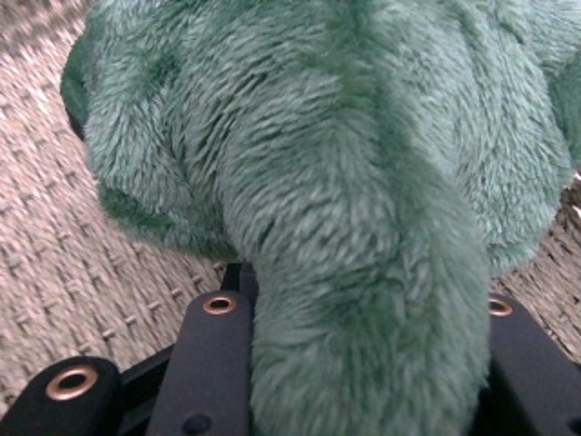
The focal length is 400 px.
Question: Checking: how far is the spot at (422, 278) from my camera right now (mm)?
Answer: 61 mm

Question: Tell me the distance from the viewpoint to the plush toy at (349, 226). (in mm)
Answer: 63 mm

Question: How far back from the lens is the spot at (373, 240) (mm)?
Answer: 62 mm

Question: Tell me how far into the scene the spot at (97, 326) sits, measured from the camera. (in mm)
Answer: 168 mm

Question: I'm checking: the spot at (496, 88) further than 60 mm from the camera? Return a boolean.
Answer: true

Question: Please compute the straight-line distance between the spot at (516, 286) and the plush toy at (349, 226). (in mm)
Answer: 139 mm

Question: How much distance lies between the spot at (496, 88) and the spot at (97, 326), point to point (mm)?
Answer: 169 mm

Question: How far is it from the spot at (373, 240) over to the spot at (344, 206) (mm)?
Answer: 7 mm

